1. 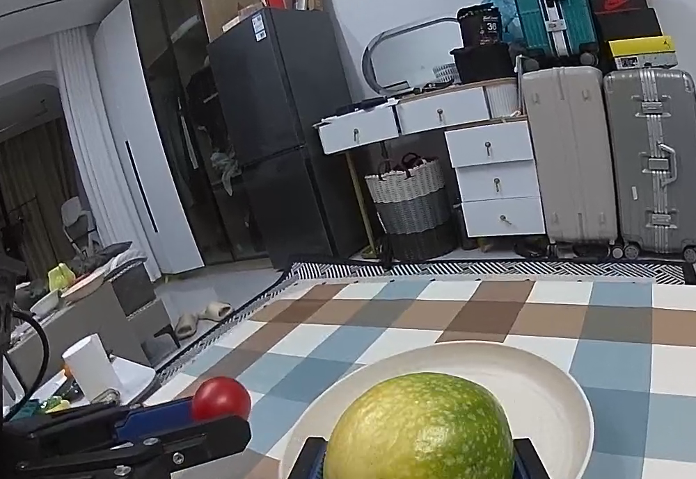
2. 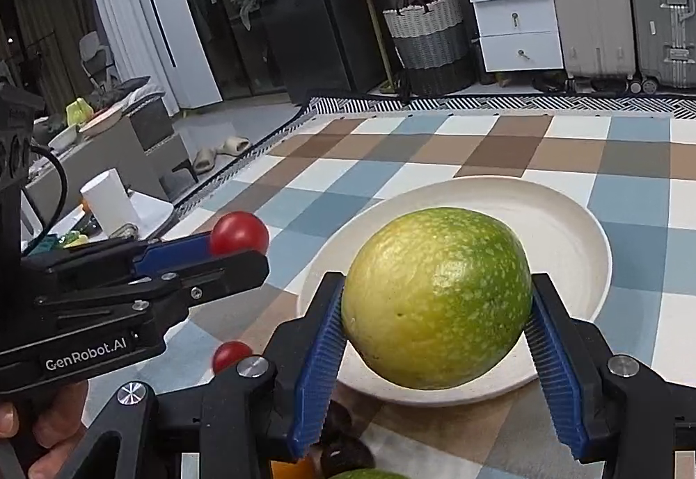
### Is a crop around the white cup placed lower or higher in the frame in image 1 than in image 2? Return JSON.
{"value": "lower"}

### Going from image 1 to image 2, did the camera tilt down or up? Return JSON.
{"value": "down"}

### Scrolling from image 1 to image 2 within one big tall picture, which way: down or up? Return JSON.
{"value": "down"}

